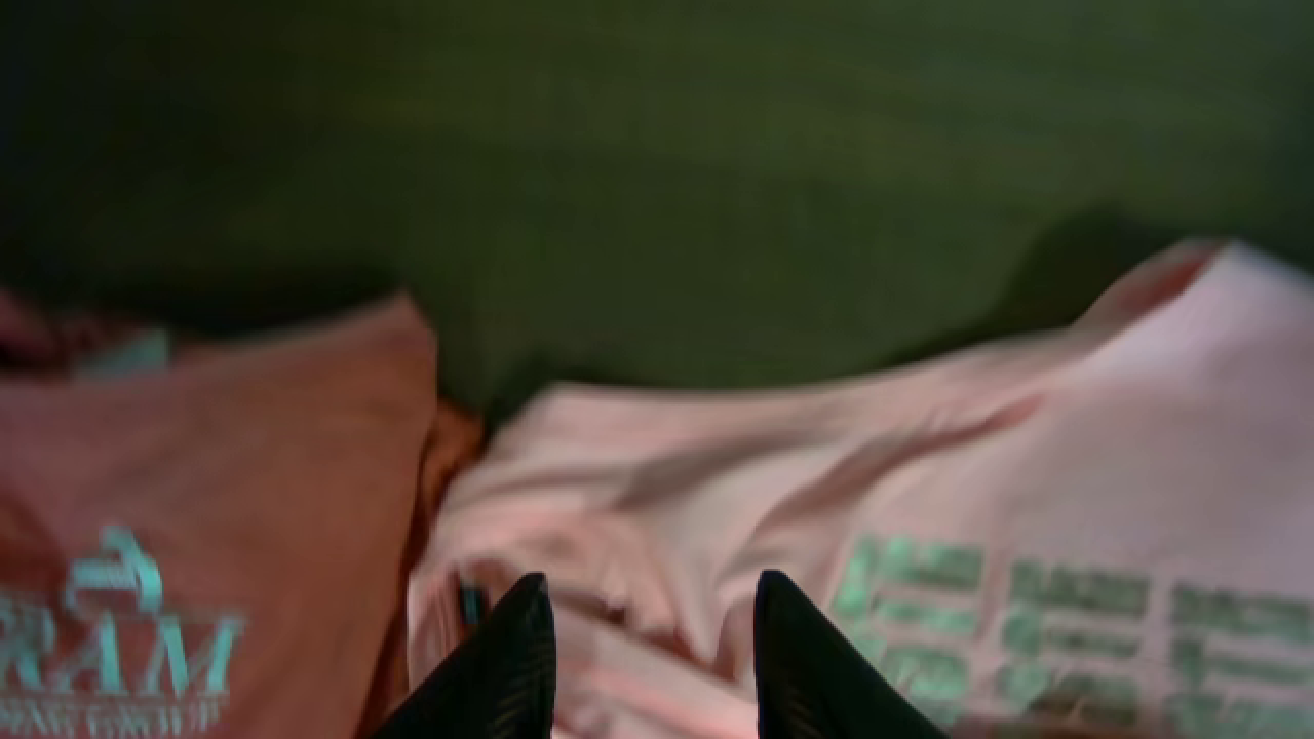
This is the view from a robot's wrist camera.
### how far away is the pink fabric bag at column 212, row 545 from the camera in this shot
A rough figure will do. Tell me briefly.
About 0.25 meters from the camera.

